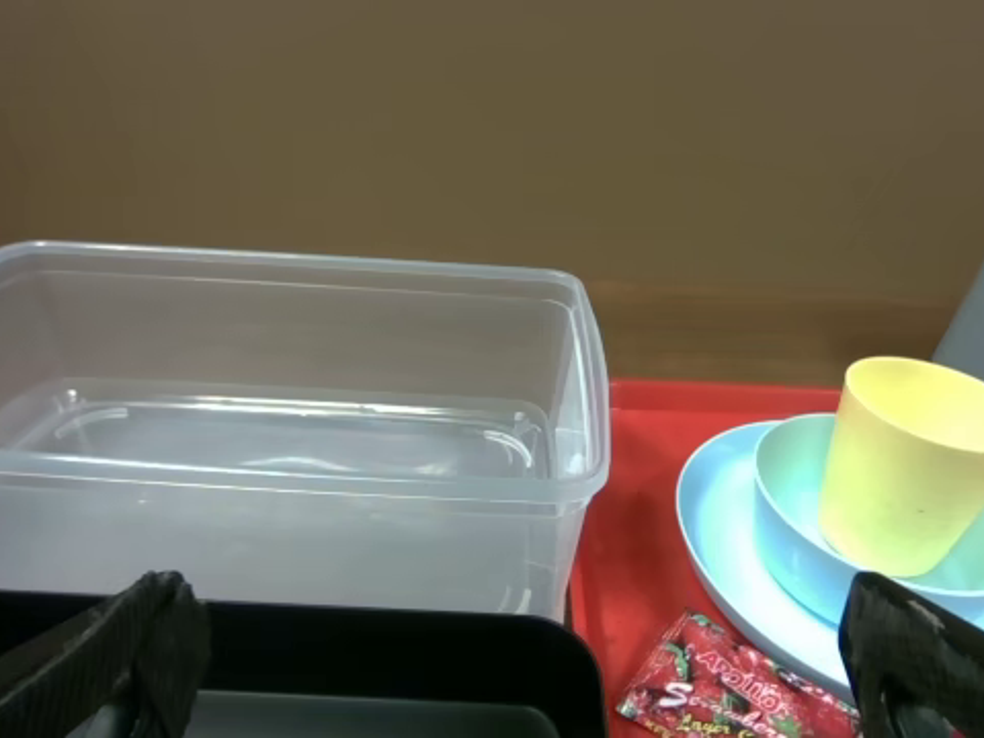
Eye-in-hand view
> Aligning with the black tray located at (324, 673). Lateral correction? Vertical correction?
A) left: 7.4 cm / down: 13.8 cm B) left: 7.4 cm / up: 13.8 cm C) right: 7.4 cm / up: 13.8 cm D) right: 7.4 cm / down: 13.8 cm
A)
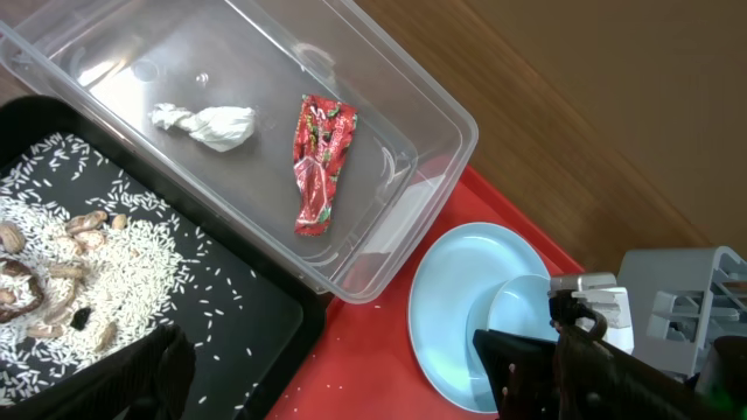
> Aligning with the red tray located at (358, 380). Lateral correction? Vertical correction?
A) left: 1.3 cm / up: 21.1 cm B) left: 1.3 cm / down: 21.1 cm
B)
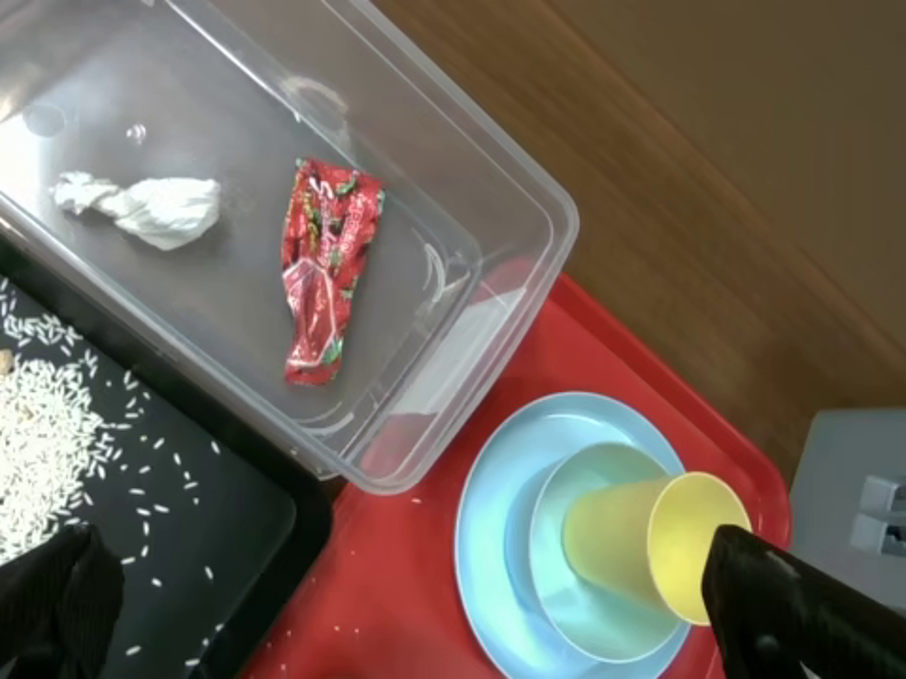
> Aligning with the red tray located at (370, 623). Lateral correction? Vertical correction?
A) right: 2.3 cm / up: 21.2 cm B) left: 2.3 cm / up: 21.2 cm C) right: 2.3 cm / down: 21.2 cm D) left: 2.3 cm / down: 21.2 cm
D)
